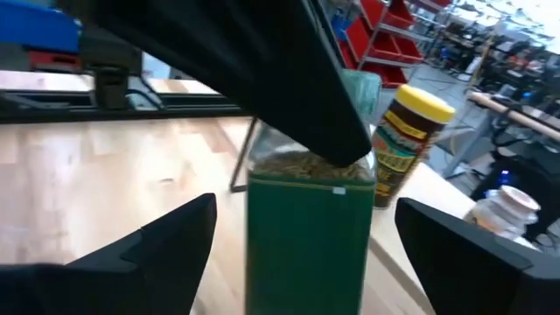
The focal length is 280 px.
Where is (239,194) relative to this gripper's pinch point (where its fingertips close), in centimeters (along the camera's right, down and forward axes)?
(-7.7, 3.6, 33.7)

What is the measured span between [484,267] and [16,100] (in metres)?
0.577

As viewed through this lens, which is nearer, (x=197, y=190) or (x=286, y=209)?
(x=286, y=209)

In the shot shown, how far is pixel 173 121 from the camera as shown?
0.557 metres

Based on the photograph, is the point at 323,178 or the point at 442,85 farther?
the point at 442,85

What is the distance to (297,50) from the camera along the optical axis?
71 mm

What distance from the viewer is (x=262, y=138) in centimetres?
10.4

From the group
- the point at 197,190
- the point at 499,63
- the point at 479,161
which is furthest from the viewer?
the point at 499,63

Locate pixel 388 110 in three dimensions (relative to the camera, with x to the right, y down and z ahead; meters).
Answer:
(0.093, -0.043, 0.245)

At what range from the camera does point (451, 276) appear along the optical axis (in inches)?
3.04

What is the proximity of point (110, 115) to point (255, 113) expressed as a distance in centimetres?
50.9

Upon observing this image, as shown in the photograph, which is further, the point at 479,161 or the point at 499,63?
the point at 499,63

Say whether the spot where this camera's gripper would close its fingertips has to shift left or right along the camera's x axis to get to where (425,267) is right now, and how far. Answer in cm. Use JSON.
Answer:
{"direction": "right", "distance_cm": 3.5}

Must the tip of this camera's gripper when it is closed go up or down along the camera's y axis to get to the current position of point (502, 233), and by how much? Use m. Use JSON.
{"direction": "down", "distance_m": 0.047}

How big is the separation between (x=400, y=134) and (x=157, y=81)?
602 mm

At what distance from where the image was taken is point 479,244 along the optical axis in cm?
6.9

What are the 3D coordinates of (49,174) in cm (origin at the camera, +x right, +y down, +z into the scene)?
(-30.5, 1.9, 36.8)

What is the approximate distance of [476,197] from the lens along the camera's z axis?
2330 millimetres

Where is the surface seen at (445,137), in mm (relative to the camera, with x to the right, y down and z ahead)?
(1837, -248, 3137)

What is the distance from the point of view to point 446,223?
0.082 m

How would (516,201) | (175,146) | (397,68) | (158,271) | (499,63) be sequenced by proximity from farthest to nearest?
(499,63) > (397,68) > (175,146) > (516,201) > (158,271)

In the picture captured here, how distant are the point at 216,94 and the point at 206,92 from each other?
0.139 feet

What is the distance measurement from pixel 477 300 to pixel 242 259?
0.315 meters

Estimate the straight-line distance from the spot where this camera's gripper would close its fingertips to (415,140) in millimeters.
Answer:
160

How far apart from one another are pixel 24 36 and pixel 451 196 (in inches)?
78.73

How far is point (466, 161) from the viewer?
2.699m

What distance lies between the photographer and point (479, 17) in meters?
4.328
